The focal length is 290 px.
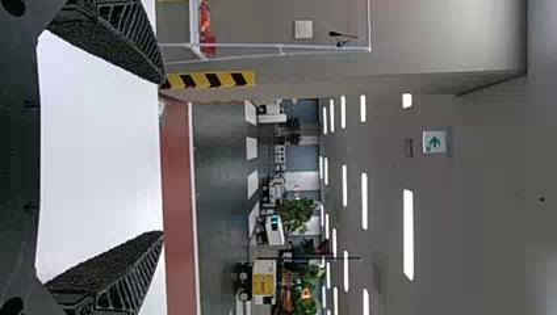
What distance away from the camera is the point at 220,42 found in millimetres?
2045

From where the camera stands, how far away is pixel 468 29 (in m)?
1.948

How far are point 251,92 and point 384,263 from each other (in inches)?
170.76

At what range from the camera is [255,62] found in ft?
6.661

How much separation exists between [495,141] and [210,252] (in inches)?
133.54

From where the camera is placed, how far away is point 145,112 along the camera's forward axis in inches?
19.14

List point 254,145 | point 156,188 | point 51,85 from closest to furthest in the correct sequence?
1. point 51,85
2. point 156,188
3. point 254,145

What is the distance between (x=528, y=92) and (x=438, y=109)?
121.3 cm

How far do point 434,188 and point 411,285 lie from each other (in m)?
1.593

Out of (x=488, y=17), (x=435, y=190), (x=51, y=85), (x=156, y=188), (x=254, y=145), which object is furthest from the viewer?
(x=254, y=145)

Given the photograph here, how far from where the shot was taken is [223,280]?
4372 mm

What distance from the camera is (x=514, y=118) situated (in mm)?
2073

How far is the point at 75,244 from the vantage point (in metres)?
0.332

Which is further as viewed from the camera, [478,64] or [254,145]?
[254,145]

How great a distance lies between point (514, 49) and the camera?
1.937 metres

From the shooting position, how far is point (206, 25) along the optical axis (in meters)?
1.828

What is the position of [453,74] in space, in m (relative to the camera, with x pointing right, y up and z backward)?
(1.258, 0.591, -2.026)

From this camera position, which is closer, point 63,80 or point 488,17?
point 63,80

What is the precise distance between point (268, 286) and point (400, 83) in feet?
13.906

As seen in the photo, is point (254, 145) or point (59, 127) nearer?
point (59, 127)

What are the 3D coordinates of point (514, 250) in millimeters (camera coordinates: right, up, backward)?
(1764, -703, -2108)

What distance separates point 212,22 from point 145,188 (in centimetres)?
188.7

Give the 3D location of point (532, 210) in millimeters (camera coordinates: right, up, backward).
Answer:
(1742, -374, -1932)
